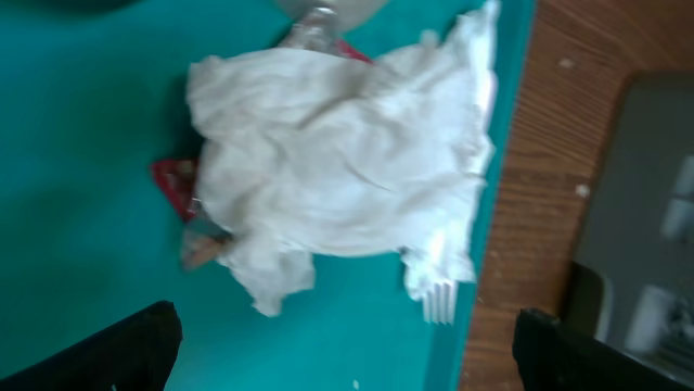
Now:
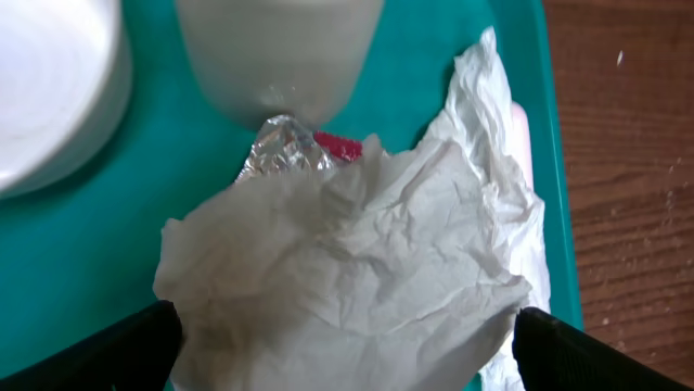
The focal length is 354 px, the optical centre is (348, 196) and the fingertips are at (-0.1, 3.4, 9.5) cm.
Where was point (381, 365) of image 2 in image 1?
[371, 206]
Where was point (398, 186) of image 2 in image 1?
[423, 78]
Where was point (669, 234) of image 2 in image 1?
[551, 205]
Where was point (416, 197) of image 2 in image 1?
[436, 88]
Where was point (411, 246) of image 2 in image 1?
[423, 122]
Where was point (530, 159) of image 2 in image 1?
[491, 112]
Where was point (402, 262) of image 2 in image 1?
[413, 132]
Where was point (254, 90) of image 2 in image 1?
out of view
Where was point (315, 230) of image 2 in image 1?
[350, 95]
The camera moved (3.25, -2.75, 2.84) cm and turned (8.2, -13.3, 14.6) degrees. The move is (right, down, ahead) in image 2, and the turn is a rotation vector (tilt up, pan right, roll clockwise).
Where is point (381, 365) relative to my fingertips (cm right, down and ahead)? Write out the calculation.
Match in image 1: (371, 206)
Lens distortion: small
Corrected for the turn = (371, 206) rotated by (-8.2, 13.3, -14.6) degrees = (465, 241)
Parallax in y = 241 - 365 = -124 px
Pixels from centre = 241 - 196 = 45 px
Depth = (focal length × move down - pixels from centre × move ahead) / parallax = (354 × (-2.75) - 45 × 2.84) / (-124) = (-973.5 - 127.8) / (-124) = -1101.3 / (-124) = 8.9 cm
Right of the camera = (x - centre x) × depth / focal length = (381 - 348) × 8.9 / 354 = 0.8 cm
Down from the camera = (y - centre y) × depth / focal length = (365 - 196) × 8.9 / 354 = 4.2 cm
Offset = (right, down, depth) - fingertips = (0.8, 4.2, 8.9) - (-0.1, 3.4, 9.5) = (0.9, 0.8, -0.6) cm
If I closed now, would that point be between the fingertips? yes
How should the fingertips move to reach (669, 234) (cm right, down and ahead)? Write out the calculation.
Match in image 1: (551, 205)
Lens distortion: small
Corrected for the turn = (551, 205) rotated by (-8.2, 13.3, -14.6) degrees = (681, 189)
Parallax in y = 189 - 234 = -45 px
Pixels from centre = 189 - 196 = -7 px
Depth = (focal length × move down - pixels from centre × move ahead) / parallax = (354 × (-2.75) - (-7) × 2.84) / (-45) = (-973.5 - (-19.88)) / (-45) = -953.62 / (-45) = 21.2 cm
Right of the camera ≈ 19.5 cm
Down from the camera ≈ 2.3 cm
Offset = (right, down, depth) - fingertips = (19.5, 2.3, 21.2) - (-0.1, 3.4, 9.5) = (19.6, -1.1, 11.7) cm
If I closed now, would that point be between the fingertips? no
